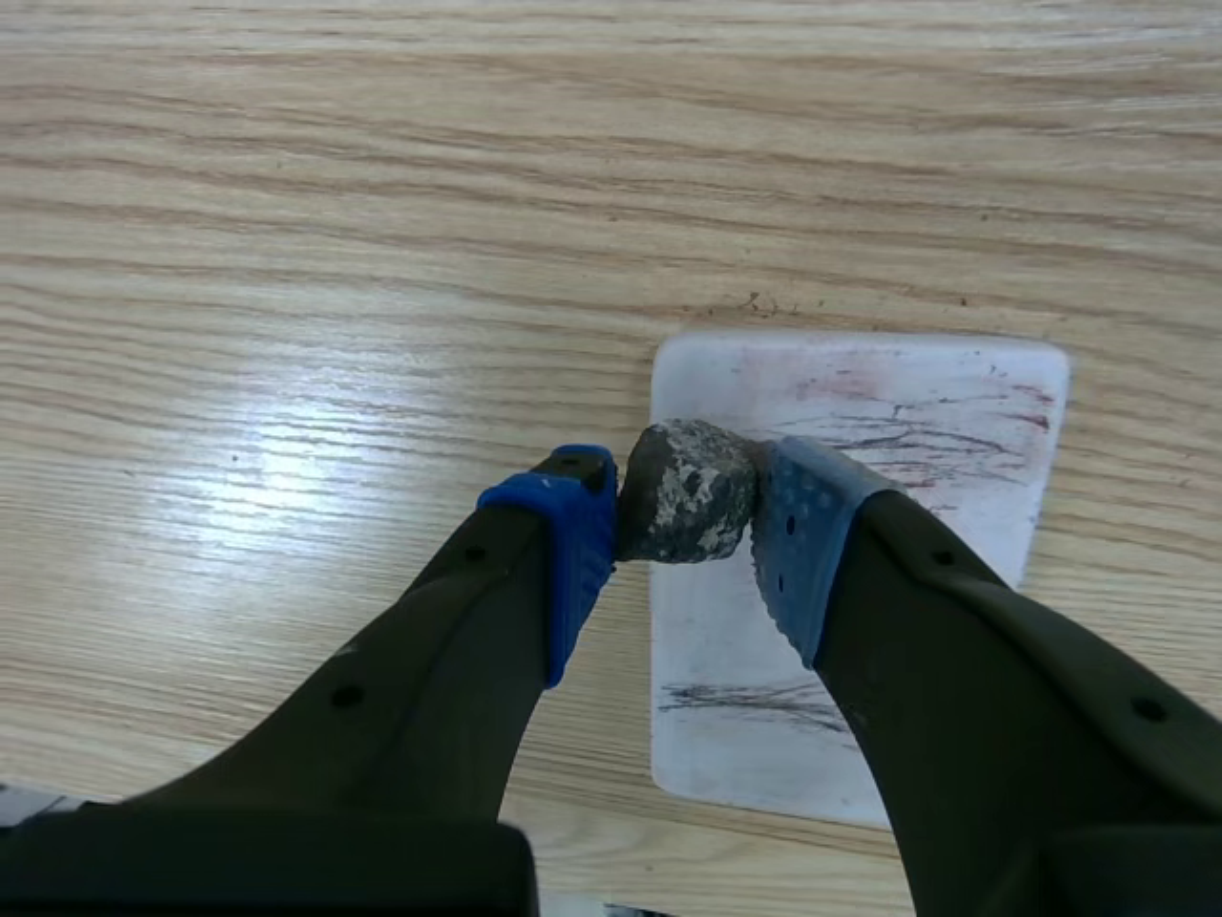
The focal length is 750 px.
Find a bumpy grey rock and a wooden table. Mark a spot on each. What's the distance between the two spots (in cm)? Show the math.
Bumpy grey rock: pixel (686, 484), depth ≈ 12.4 cm
Wooden table: pixel (289, 287), depth ≈ 13.8 cm
Offset across the image ≈ 8.1 cm
Depth offset = 13.8 - 12.4 = 1.4 cm
Straight-line distance = √(offset across the image² + depth offset²) = √(8.1² + 1.4²) = 8.2 cm
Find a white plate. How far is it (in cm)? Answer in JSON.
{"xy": [745, 660], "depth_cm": 13.8}
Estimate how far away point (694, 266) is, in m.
0.122
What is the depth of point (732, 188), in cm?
11.6
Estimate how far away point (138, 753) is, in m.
0.212
